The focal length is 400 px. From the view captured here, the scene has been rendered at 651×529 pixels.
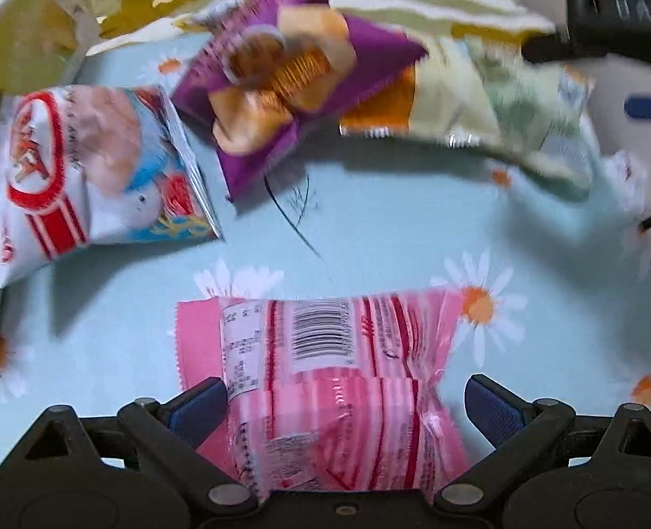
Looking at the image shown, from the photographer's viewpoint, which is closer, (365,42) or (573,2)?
(573,2)

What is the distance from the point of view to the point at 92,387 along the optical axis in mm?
168

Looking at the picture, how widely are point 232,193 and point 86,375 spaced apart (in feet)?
0.401

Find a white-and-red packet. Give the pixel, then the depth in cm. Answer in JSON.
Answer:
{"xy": [88, 172], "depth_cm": 15.3}

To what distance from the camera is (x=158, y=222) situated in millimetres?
180

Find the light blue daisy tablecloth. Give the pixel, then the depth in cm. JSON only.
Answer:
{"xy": [395, 220], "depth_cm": 21.9}

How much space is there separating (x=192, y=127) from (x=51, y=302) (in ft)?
0.438

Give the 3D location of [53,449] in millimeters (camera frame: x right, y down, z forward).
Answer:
(-68, 44, 72)

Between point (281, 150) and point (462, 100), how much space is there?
0.108 m

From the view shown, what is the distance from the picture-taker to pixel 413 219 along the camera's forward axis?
22.1 cm

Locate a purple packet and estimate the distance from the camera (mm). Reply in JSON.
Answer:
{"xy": [295, 66], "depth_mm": 176}

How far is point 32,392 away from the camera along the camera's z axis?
162 millimetres

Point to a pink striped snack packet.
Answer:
(332,373)

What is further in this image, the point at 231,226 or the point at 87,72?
the point at 87,72

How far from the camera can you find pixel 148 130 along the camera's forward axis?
0.173 m

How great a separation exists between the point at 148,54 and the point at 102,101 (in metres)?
0.145

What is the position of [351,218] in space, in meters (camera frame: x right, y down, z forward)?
(0.014, -0.025, 0.216)

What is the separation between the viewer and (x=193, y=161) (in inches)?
7.98

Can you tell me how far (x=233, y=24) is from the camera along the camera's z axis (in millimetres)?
169

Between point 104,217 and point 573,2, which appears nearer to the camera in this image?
point 573,2

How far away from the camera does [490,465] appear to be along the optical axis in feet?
0.210
